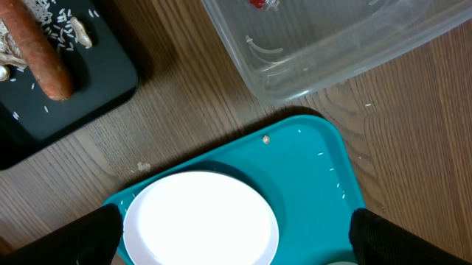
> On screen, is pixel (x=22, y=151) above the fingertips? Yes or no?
Yes.
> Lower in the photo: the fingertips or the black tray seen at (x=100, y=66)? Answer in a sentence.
The fingertips are lower in the photo.
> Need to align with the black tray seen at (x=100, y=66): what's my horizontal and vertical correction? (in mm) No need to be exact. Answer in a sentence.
The move is 137mm left and 27mm up.
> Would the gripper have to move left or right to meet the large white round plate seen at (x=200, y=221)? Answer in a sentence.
I'd say left.
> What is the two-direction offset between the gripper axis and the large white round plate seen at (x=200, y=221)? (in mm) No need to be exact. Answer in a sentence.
Shift 45mm left and 159mm down.
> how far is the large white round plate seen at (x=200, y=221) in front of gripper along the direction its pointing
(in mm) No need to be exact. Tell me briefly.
Close to 150mm.
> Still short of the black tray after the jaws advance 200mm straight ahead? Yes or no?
No.
